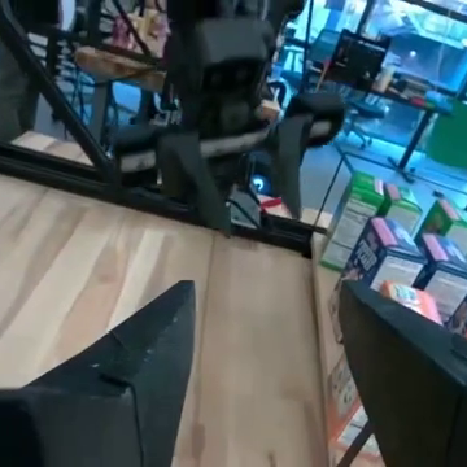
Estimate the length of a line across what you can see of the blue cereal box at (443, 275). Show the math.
Actual span ~ 6.6 cm
Opposite edges: (420, 246), (463, 300)
Span in the image = sqrt((463 - 420)**2 + (300 - 246)**2) = 69 px
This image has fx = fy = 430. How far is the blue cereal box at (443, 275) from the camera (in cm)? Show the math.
Depth = focal length * actual span / span in the image = 430 * 6.6 / 69 = 41.1 cm
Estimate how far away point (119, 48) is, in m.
1.574
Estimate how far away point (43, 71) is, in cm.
57.2
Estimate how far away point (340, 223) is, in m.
0.550
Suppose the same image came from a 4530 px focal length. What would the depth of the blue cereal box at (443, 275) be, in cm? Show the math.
Depth = focal length * actual span / span in the image = 4530 * 6.6 / 69 = 433.3 cm
